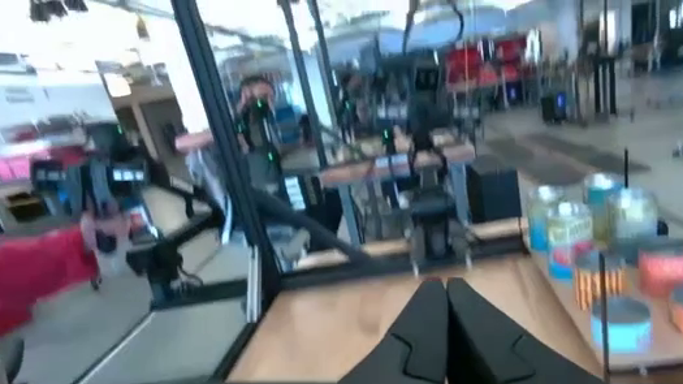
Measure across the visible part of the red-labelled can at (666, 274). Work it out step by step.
Physical span ≈ 7.3 cm
Opposite edges: (666, 240), (666, 296)
Span in pixels = 296 − 240 = 56 px
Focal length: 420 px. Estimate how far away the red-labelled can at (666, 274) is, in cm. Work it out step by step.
Depth = focal length × physical span / span in pixels = 420 × 7.3 / 56 = 54.8 cm
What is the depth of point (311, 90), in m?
2.831
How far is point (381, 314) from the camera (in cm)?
73.2
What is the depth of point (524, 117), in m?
5.075
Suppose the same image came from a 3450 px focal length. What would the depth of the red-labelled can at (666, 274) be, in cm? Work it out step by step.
Depth = focal length × physical span / span in pixels = 3450 × 7.3 / 56 = 449.7 cm
